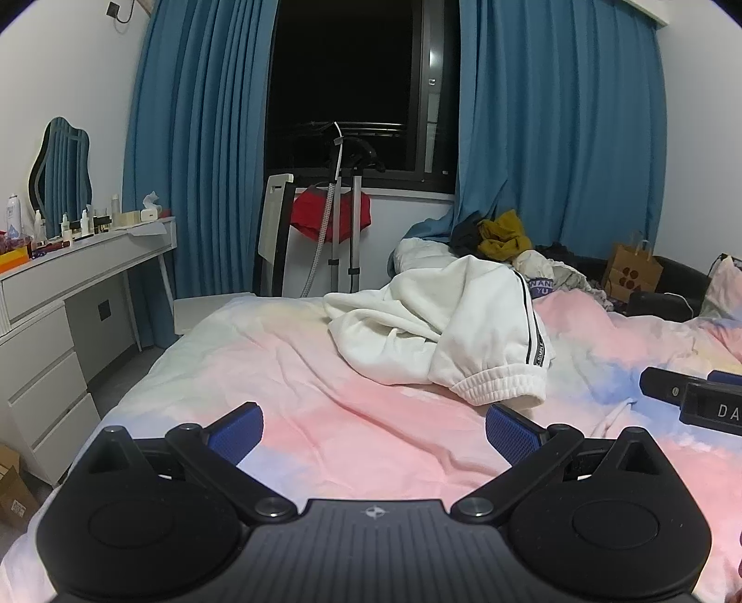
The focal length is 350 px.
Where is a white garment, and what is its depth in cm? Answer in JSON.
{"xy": [462, 327], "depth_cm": 47.1}
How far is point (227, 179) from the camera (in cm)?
167.6
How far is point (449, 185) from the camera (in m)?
1.818
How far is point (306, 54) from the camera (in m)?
1.570
